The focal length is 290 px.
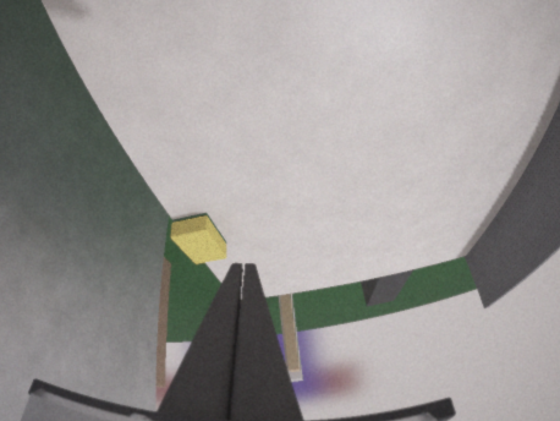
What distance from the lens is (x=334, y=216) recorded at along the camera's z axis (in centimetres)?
54.6

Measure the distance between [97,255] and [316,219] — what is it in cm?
52.9

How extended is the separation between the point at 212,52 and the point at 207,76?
0.031m

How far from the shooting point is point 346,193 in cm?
49.7

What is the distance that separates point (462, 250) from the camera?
775 mm

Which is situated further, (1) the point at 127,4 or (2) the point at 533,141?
(2) the point at 533,141

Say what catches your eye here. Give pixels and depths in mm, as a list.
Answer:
- sponge [199,238]: 488 mm

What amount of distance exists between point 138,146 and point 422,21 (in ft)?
1.291

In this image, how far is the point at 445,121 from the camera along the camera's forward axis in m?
0.382

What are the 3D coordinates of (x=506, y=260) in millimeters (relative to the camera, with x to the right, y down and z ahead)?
(593, 129, 598)

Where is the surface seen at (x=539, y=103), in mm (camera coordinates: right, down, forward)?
(460, -188, 348)

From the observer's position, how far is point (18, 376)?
0.292 meters

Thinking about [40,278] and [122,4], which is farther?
[40,278]

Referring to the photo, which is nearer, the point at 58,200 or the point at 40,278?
the point at 40,278

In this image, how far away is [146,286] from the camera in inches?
32.50

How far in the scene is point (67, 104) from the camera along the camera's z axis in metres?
0.549

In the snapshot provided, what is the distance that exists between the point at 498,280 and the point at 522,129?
44.9 cm

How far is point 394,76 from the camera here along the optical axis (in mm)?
320
